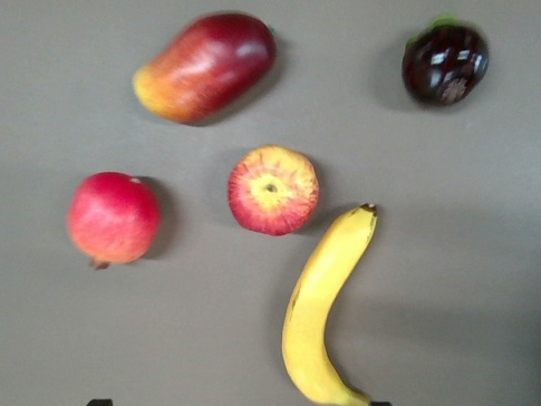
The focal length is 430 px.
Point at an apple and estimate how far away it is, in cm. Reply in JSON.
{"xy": [272, 185], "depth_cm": 33.0}
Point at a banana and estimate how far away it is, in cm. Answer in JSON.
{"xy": [329, 266], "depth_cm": 36.3}
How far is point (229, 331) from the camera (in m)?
0.426
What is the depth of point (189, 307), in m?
0.428
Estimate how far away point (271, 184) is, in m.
0.330
